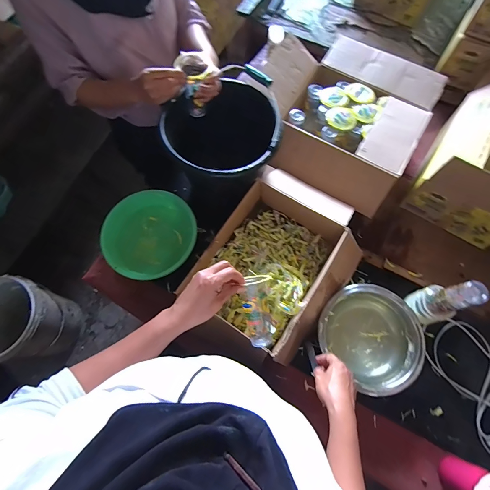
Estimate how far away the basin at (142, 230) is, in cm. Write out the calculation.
Edges: (99, 233), (197, 233)
True size: about 25.5 cm
Size in the image = 197 - 99 = 98 px
Focal length: about 300 px
Distance = focal length * true size / size in the image = 300 * 25.5 / 98 = 78.1 cm
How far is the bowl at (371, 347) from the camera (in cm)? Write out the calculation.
Edges: (371, 284), (371, 396)
True size: about 26.2 cm
Size in the image = 396 - 284 = 112 px
Distance = focal length * true size / size in the image = 300 * 26.2 / 112 = 70.2 cm
